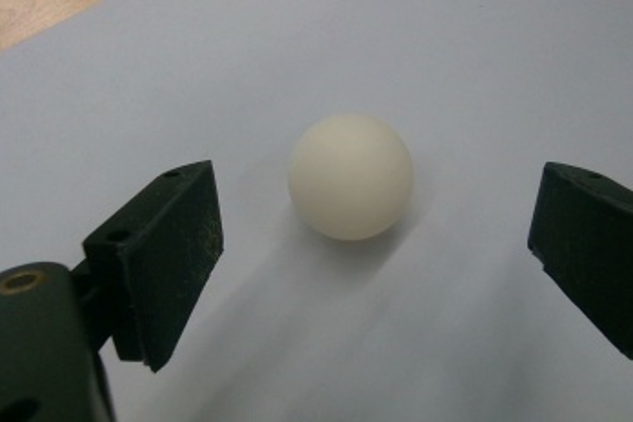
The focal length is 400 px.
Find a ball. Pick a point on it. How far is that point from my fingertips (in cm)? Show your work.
Where the fingertips would meet: pixel (367, 201), depth ≈ 10.8 cm
Ball: pixel (351, 190), depth ≈ 11.1 cm
Forward = object depth − fingertip depth = 11.1 − 10.8 = 0.3 cm
Right of the fingertips ≈ -0.4 cm
Down from the fingertips ≈ -0.3 cm
Straight-line distance = √(forward² + right² + down²) = √(0.3² + (-0.4)² + (-0.3)²) = 0.6 cm
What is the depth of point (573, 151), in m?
0.162
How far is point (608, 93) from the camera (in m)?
0.178
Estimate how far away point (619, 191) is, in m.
0.082
